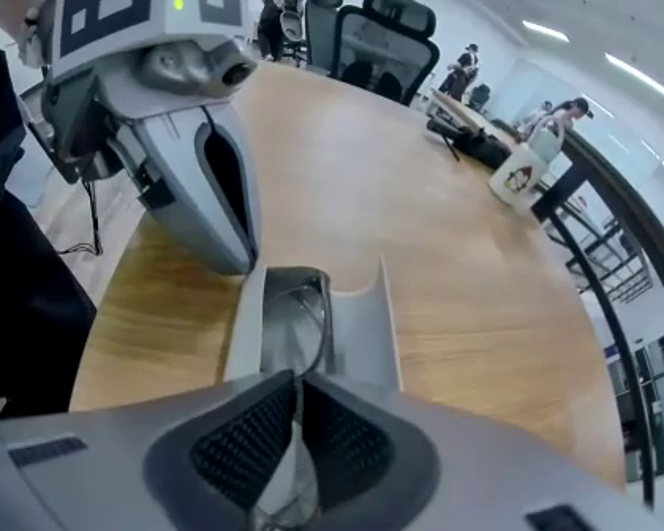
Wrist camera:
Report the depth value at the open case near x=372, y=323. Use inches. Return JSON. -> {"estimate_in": 7.4}
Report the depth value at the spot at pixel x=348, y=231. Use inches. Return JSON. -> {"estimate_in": 9.3}
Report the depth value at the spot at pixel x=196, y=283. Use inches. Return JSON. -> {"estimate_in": 5.9}
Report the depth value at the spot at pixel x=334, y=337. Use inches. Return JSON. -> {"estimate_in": 6.7}
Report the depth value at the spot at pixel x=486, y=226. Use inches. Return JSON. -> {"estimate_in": 14.6}
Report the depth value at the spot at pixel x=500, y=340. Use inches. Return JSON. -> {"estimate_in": 9.2}
